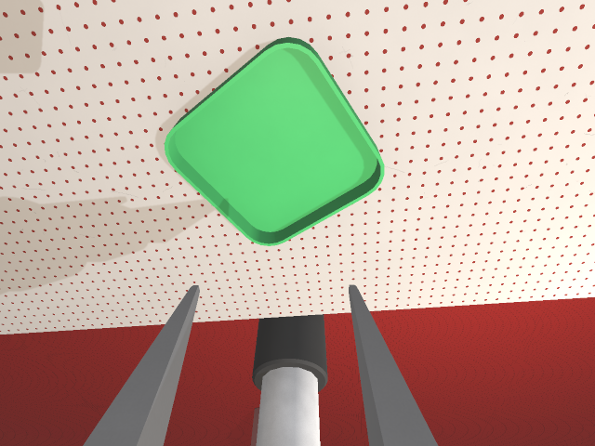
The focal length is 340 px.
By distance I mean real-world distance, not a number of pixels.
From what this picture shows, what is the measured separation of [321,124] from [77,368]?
184.3cm

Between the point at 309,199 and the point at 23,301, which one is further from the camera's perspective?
the point at 23,301

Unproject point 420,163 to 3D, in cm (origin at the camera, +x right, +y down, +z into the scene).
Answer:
(9.1, -4.4, 25.5)

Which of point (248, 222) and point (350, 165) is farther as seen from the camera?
point (248, 222)

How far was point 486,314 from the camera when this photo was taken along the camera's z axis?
1315mm

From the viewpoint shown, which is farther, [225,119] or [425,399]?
[425,399]

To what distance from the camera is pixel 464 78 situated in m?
0.218

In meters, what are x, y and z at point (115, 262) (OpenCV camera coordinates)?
(-0.168, 0.037, 0.319)

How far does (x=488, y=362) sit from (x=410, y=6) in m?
1.702

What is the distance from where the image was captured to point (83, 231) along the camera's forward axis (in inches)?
11.69

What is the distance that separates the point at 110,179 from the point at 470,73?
26.5cm

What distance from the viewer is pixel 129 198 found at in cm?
27.6

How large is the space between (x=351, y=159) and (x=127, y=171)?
169 millimetres

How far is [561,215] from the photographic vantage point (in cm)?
28.1

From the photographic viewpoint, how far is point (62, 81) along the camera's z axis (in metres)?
0.221

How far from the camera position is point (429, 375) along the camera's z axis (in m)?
1.586

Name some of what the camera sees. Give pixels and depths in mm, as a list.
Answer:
- tray [276, 146]: 244 mm

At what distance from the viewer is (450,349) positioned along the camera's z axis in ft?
4.785
